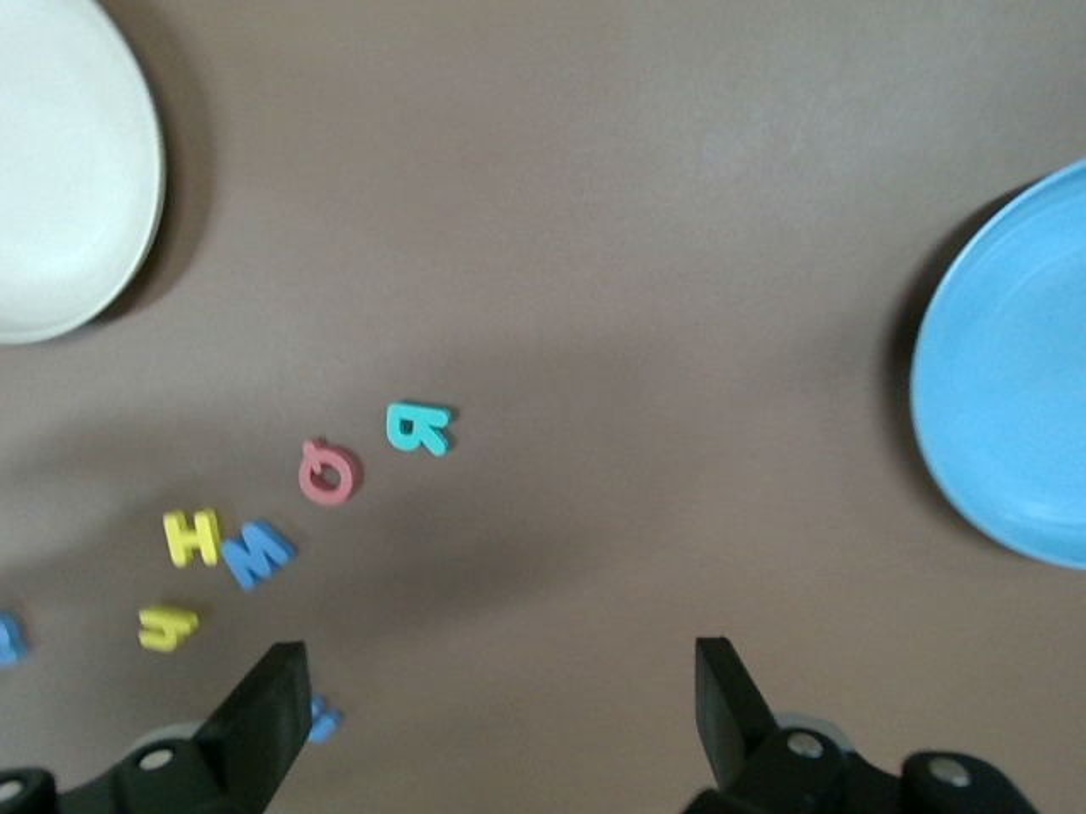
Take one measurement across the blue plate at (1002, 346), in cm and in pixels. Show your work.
Actual size ≈ 15.6 cm
Edges: (998, 214), (998, 540)
Size in the image = 540 − 214 = 326 px
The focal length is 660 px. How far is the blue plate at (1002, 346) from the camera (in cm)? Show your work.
Depth = focal length × actual size ÷ size in the image = 660 × 15.6 ÷ 326 = 31.6 cm
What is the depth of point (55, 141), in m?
0.35
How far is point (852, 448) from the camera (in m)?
0.34
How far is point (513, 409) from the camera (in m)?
0.36
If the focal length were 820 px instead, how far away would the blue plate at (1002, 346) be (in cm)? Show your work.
Depth = focal length × actual size ÷ size in the image = 820 × 15.6 ÷ 326 = 39.2 cm
